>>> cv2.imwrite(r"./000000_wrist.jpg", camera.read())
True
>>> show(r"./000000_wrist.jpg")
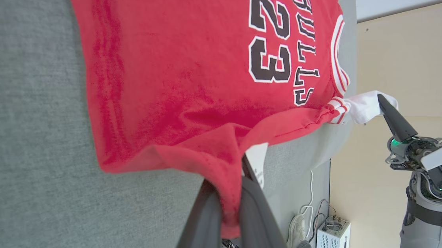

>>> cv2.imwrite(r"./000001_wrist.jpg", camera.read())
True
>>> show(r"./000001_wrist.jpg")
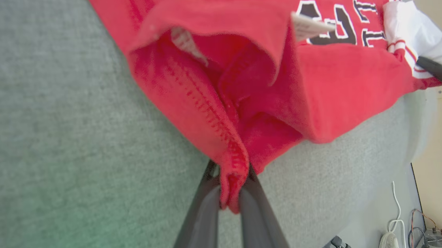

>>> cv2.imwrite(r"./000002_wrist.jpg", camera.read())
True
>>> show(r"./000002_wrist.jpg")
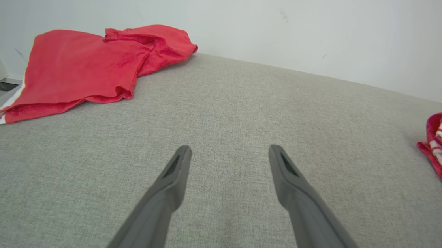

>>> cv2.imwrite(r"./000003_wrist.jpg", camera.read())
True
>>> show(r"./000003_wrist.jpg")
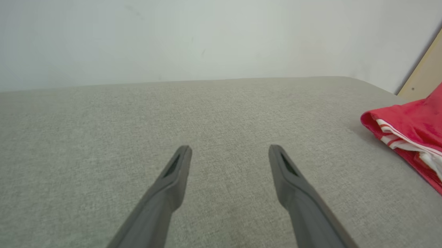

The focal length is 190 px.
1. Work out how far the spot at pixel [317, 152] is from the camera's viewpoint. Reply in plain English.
Depth: 207 mm.
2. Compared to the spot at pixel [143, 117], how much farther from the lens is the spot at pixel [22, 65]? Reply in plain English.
About 174 mm.
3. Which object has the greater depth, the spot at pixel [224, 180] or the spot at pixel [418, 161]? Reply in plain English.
It's the spot at pixel [418, 161].
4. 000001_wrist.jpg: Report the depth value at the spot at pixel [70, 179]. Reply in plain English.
Somewhere near 74 mm.
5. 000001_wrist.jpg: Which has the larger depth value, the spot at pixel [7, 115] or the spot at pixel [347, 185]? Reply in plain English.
the spot at pixel [347, 185]
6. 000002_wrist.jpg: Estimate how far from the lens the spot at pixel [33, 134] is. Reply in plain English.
That's 189 mm.
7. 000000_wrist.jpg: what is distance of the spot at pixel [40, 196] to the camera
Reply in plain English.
About 96 mm from the camera.
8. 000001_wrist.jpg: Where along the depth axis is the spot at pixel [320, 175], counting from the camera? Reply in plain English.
Roughly 157 mm.
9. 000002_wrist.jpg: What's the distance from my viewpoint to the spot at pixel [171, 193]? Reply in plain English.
Approximately 80 mm.
